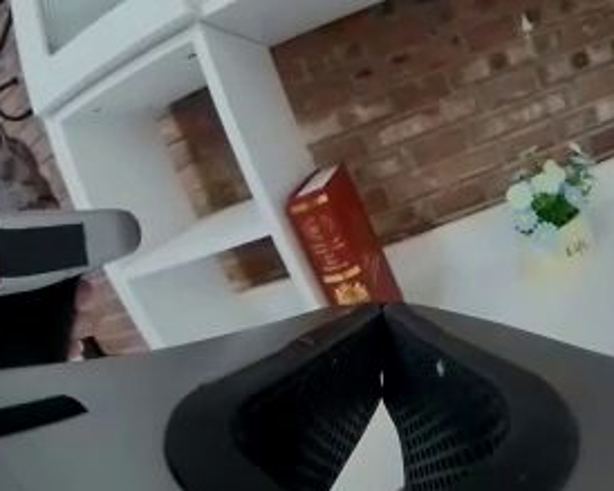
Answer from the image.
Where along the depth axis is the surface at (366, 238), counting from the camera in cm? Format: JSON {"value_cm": 48.0}
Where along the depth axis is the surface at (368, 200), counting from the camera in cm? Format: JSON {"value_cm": 67.9}
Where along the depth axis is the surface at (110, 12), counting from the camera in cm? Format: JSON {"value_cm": 32.7}
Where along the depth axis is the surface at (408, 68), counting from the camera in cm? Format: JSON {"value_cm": 54.7}
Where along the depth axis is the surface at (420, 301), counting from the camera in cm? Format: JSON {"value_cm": 56.6}
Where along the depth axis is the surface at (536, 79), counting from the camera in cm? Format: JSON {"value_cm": 49.2}
